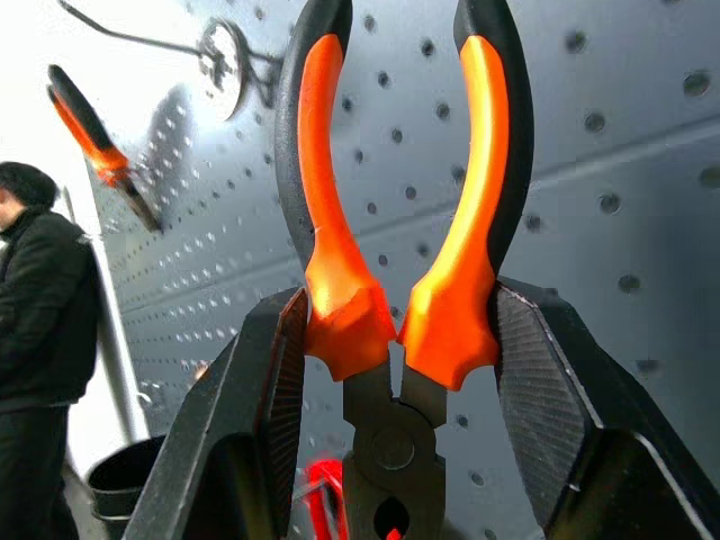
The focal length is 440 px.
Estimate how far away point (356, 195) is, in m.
0.21
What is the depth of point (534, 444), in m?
0.07
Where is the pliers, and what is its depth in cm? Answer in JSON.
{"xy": [110, 163], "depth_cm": 34.0}
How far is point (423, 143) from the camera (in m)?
0.18
